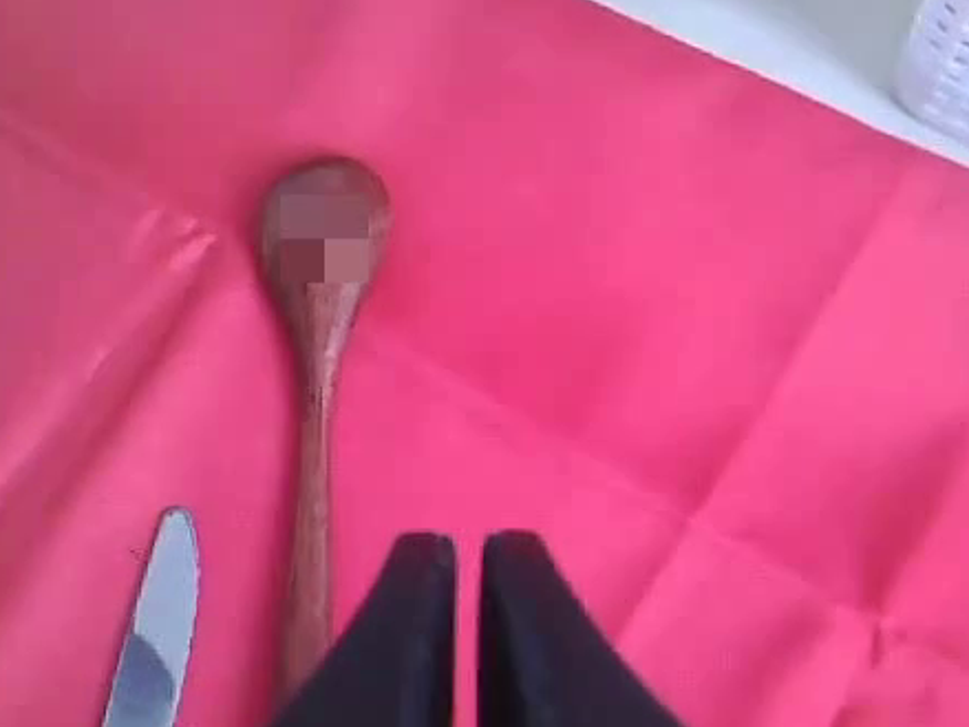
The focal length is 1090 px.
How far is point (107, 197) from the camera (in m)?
0.324
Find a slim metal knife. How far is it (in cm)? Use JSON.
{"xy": [140, 717], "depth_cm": 26.8}
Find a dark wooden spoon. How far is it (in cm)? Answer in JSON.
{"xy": [325, 219], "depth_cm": 30.9}
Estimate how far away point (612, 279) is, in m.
0.304
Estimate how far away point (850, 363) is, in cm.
29.0
